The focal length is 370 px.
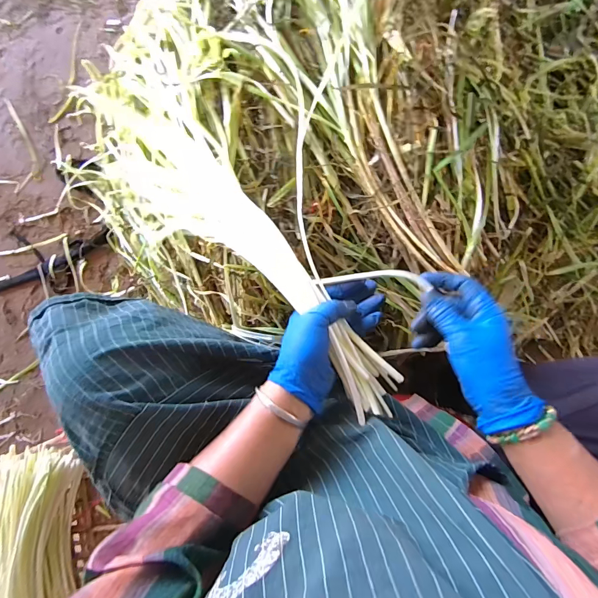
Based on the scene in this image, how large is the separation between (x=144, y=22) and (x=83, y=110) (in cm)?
36.1

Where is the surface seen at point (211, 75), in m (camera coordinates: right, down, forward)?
(-0.114, -0.292, 0.484)

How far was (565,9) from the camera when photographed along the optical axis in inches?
25.79

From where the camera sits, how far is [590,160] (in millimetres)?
594

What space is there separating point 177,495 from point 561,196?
68.7 centimetres

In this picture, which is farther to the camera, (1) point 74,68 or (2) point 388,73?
(1) point 74,68

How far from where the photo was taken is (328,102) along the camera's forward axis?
0.443 meters

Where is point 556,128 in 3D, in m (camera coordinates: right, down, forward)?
(0.425, -0.281, 0.610)

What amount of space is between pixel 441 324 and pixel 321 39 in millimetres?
361

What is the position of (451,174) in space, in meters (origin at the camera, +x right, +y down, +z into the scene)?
(0.177, -0.145, 0.429)

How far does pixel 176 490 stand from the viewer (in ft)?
1.019

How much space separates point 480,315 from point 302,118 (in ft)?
0.998

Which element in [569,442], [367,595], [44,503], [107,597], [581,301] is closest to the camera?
[367,595]

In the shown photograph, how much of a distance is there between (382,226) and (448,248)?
8.0 centimetres

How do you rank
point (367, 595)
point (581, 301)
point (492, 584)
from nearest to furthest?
point (367, 595) < point (492, 584) < point (581, 301)

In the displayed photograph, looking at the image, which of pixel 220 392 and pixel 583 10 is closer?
pixel 220 392

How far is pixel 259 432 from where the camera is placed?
1.062 feet

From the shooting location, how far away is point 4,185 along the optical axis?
825mm

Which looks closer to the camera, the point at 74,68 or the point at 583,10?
the point at 583,10

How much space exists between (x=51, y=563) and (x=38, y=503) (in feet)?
0.286

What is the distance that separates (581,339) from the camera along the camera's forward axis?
2.208ft

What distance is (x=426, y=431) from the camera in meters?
0.411

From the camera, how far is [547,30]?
0.678 metres
